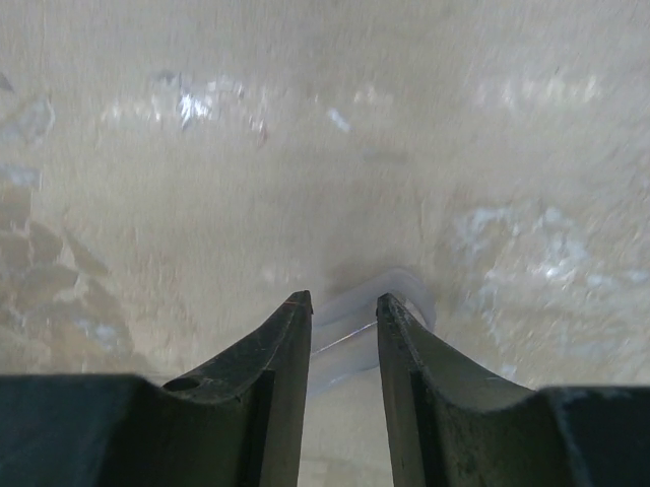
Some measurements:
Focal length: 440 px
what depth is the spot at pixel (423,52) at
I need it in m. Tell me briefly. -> I'd say 0.134 m.
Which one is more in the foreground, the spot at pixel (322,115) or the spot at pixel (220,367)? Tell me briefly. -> It looks like the spot at pixel (220,367) is nearer.
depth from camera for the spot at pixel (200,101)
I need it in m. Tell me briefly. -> The camera is 0.152 m from the spot at pixel (200,101).
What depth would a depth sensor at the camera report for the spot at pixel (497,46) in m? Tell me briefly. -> The spot at pixel (497,46) sits about 0.129 m away.
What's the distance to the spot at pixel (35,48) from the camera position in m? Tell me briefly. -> 0.157 m or so.
